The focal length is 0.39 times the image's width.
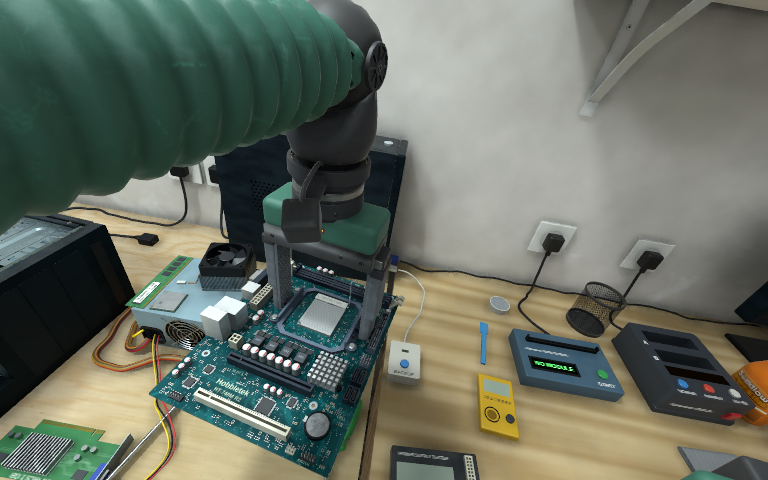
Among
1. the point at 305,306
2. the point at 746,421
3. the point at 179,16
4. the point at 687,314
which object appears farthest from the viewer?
the point at 687,314

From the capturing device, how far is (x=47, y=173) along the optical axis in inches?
3.22

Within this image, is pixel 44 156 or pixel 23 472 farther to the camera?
pixel 23 472

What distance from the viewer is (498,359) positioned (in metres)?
0.629

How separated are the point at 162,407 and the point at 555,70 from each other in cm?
84.6

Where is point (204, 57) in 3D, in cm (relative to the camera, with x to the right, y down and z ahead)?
(-6.1, -6.2, 10.8)

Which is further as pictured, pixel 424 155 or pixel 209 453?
pixel 424 155

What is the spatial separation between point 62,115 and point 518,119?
0.665 m

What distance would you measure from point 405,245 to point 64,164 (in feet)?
2.432

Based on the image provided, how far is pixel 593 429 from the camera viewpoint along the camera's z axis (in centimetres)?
54.0

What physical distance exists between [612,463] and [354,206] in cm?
58.8

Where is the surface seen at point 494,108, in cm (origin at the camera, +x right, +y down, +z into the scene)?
(21.2, -25.2, 60.7)

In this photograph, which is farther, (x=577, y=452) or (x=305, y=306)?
(x=577, y=452)

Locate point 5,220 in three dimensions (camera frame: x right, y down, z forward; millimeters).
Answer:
(-97, -5, 81)

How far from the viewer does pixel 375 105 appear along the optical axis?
0.230 meters

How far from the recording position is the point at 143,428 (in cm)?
44.9

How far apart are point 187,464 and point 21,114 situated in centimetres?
51.2

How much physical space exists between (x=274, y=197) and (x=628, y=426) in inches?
27.29

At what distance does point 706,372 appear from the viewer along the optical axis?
1.939 ft

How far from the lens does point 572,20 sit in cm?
52.0

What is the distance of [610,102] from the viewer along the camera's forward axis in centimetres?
58.0

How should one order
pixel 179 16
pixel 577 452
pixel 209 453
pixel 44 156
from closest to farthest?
1. pixel 44 156
2. pixel 179 16
3. pixel 209 453
4. pixel 577 452

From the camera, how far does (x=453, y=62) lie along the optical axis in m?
0.572
